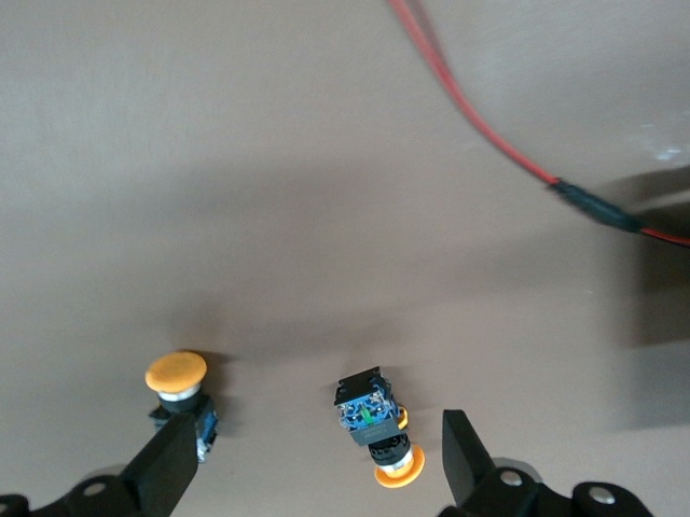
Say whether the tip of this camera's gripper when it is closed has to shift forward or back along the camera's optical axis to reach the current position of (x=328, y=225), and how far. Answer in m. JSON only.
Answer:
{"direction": "forward", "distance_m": 0.098}

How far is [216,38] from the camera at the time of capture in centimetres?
22.7

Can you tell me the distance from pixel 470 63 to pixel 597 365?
8.53 inches

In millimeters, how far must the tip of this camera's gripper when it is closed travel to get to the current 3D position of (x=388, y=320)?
128

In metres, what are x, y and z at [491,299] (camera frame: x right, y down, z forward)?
(0.093, 0.024, 0.273)

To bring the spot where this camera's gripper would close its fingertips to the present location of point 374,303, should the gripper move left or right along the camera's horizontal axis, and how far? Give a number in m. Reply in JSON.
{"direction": "right", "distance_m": 0.028}

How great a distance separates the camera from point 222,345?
300 millimetres

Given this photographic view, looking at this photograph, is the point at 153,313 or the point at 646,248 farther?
the point at 153,313

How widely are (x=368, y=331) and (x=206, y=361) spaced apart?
0.122 meters

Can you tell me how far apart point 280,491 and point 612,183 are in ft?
1.103

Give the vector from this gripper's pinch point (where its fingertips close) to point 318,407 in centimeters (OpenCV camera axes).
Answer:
(-1.2, 4.7, 15.1)

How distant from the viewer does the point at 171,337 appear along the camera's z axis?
0.986ft

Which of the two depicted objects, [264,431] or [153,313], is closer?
[153,313]

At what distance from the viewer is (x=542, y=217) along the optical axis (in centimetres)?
25.1

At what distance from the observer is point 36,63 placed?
237 millimetres

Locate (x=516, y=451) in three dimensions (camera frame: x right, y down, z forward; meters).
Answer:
(0.129, 0.145, 0.317)

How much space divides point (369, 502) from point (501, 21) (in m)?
0.358

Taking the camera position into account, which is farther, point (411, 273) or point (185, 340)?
point (185, 340)

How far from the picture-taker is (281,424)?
1.061 ft

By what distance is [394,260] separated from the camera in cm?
26.8

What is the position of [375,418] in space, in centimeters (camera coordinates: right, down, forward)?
(1.8, 10.4, 27.9)

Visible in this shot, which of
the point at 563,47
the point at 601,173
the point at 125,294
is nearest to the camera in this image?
the point at 563,47

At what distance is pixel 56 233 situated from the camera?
27.5 centimetres

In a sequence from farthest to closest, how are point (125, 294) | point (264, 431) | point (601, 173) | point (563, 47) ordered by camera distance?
1. point (264, 431)
2. point (125, 294)
3. point (601, 173)
4. point (563, 47)

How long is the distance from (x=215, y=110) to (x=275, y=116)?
35 mm

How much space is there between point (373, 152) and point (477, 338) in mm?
143

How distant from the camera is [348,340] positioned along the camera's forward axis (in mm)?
292
